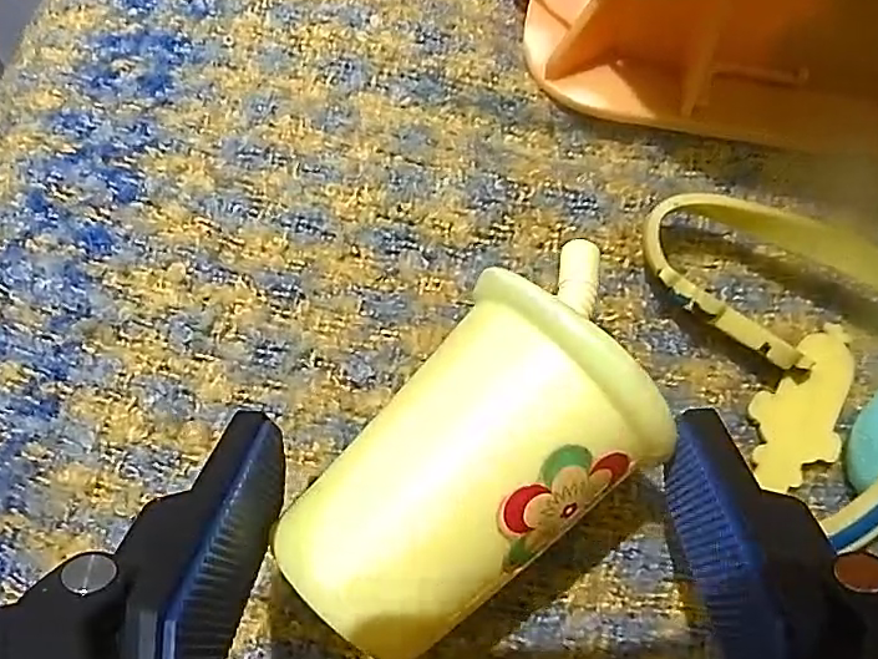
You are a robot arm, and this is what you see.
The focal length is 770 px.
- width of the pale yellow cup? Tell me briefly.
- Maybe 3.3 centimeters.
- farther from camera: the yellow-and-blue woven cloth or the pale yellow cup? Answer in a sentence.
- It would be the yellow-and-blue woven cloth.
